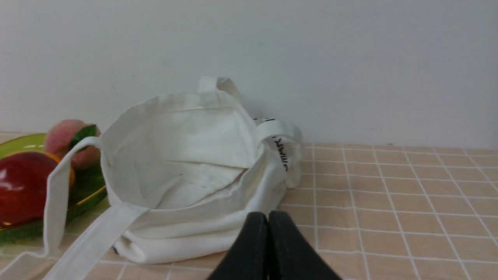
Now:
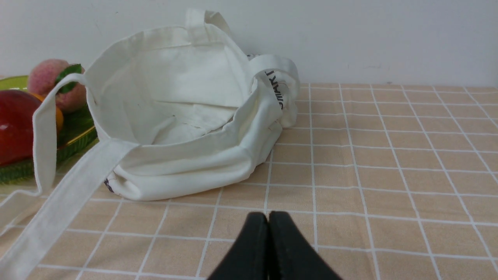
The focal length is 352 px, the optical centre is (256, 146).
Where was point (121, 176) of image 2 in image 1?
[127, 238]
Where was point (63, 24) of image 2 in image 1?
[82, 86]
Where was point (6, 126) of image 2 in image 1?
[22, 187]
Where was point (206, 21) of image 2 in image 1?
[218, 87]
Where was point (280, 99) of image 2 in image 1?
[285, 161]
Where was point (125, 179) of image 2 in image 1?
[130, 241]
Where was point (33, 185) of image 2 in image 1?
[40, 245]
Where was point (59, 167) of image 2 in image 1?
[67, 227]
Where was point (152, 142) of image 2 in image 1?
[159, 202]
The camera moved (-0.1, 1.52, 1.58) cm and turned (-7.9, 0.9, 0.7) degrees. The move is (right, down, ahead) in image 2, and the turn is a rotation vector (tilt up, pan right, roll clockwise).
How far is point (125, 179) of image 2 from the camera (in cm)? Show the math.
Same point in image 1: (130, 241)
Lens distortion: small
With the camera's turn undone = (130, 241) rotated by (7.9, -0.9, -0.7) degrees = (128, 192)
Disparity in y = 192 - 179 = 13 px
Pixels from centre = 192 - 146 = 46 px
Depth = (focal length * move down - pixels from centre * move ahead) / disparity = (352 * 1.52 - 46 * 1.58) / 13 = (535.04 - 72.68) / 13 = 462.36 / 13 = 35.6 cm
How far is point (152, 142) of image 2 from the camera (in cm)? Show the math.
Same point in image 1: (159, 202)
Lens distortion: small
With the camera's turn undone = (159, 202) rotated by (7.9, -0.9, -0.7) degrees = (155, 154)
Disparity in y = 154 - 142 = 12 px
Pixels from centre = 154 - 146 = 8 px
Depth = (focal length * move down - pixels from centre * move ahead) / disparity = (352 * 1.52 - 8 * 1.58) / 12 = (535.04 - 12.64) / 12 = 522.4 / 12 = 43.5 cm
